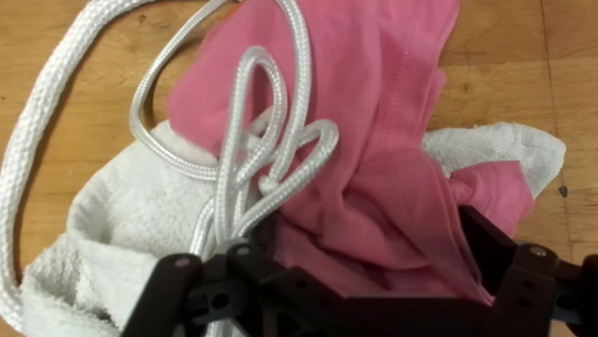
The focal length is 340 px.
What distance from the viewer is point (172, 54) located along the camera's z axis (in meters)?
0.215

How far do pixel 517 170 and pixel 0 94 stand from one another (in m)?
0.303

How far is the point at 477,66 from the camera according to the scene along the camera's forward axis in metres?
0.207

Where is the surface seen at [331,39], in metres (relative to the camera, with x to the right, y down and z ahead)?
(0.015, -0.063, 0.164)

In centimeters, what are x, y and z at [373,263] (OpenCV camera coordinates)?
(3.3, 4.2, 15.6)

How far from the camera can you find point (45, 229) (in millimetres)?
209

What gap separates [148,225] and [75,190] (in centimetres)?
7.8

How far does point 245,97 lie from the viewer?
15.9cm

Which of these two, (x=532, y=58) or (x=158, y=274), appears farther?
(x=532, y=58)

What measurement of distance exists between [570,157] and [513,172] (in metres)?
0.066

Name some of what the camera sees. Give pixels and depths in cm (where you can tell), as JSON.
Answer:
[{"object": "thick white braided rope", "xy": [46, 84]}, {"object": "white towel-textured cloth", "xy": [135, 201], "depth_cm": 17.3}, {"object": "soft pink cloth", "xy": [373, 94], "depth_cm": 16.0}]

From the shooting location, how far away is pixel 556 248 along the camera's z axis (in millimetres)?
196

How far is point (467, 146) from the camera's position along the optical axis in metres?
0.184

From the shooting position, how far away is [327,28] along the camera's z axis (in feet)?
0.538

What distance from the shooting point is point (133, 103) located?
210mm

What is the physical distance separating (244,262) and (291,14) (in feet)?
0.377

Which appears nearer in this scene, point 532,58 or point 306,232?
point 306,232

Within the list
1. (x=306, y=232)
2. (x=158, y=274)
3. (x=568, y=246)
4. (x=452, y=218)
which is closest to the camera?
(x=158, y=274)
